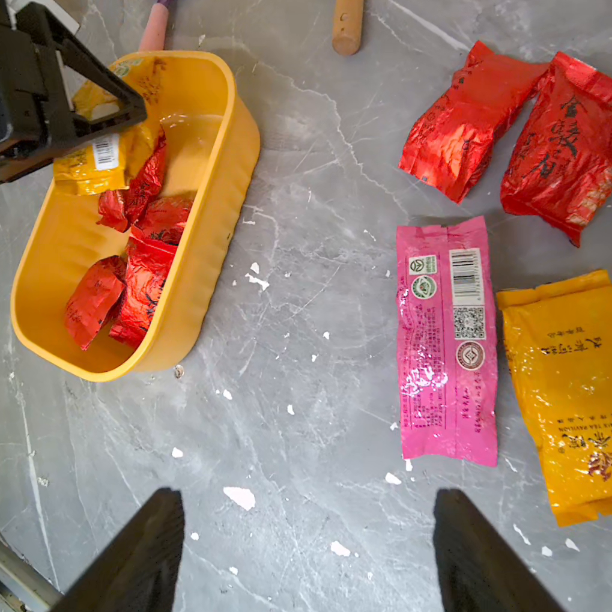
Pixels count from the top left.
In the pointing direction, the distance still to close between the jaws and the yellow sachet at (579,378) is 3.9in.
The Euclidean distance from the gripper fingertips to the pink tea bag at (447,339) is 6.2in.
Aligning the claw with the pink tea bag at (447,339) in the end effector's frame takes 3.2in to the right and 1.6in down.
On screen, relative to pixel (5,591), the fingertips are higher.
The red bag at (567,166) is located 9.0in from the end effector's fingertips.
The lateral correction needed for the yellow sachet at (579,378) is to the right.
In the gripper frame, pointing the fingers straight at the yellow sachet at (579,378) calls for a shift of 5.4in to the right and 1.7in down.
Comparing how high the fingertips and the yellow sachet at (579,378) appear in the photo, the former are lower.
